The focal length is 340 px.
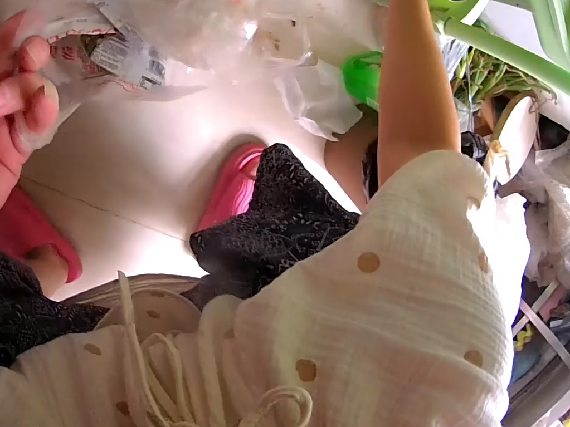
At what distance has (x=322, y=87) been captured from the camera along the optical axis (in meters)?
0.560

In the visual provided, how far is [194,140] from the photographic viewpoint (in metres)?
0.526

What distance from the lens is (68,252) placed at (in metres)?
0.515

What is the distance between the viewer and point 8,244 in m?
0.410

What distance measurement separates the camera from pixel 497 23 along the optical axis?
448 millimetres

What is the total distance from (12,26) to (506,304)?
2.111ft

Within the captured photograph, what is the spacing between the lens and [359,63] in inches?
20.95

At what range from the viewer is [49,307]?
273 mm

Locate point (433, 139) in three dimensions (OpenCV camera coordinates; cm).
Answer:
(14.5, -6.6, 30.1)

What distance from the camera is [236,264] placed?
0.279m

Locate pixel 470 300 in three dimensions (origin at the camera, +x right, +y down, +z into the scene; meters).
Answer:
(0.118, 0.056, 0.188)

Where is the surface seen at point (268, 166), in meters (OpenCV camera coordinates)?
(-0.017, -0.049, 0.357)

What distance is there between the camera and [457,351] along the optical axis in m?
0.162
